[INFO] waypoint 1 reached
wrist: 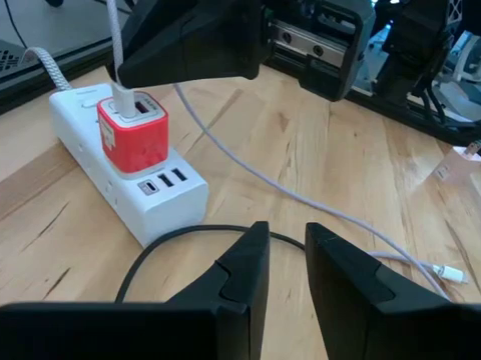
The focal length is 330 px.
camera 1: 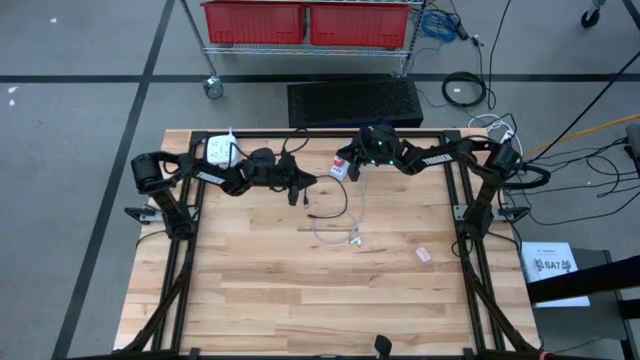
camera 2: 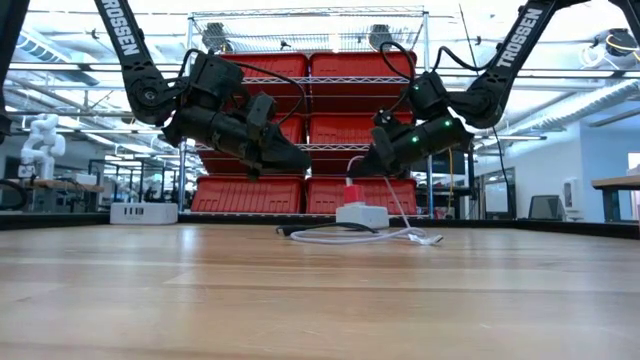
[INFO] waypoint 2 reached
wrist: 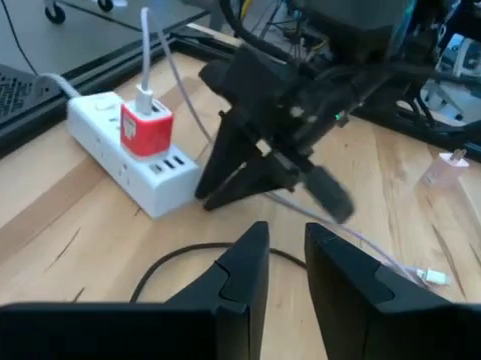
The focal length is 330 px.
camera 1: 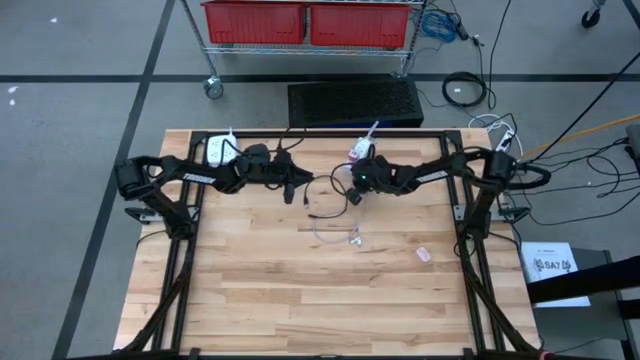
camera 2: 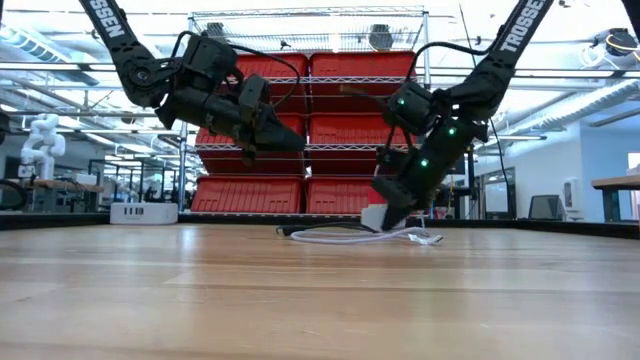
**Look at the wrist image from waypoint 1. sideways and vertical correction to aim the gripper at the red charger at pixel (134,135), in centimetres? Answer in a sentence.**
That's 8.2 cm to the left and 1.8 cm up.

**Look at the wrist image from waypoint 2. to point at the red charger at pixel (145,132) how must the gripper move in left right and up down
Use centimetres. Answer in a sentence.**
Shift 9.5 cm to the left and 0.9 cm up.

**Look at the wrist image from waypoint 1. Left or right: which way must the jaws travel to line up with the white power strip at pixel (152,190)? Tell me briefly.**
Confirmed: left.

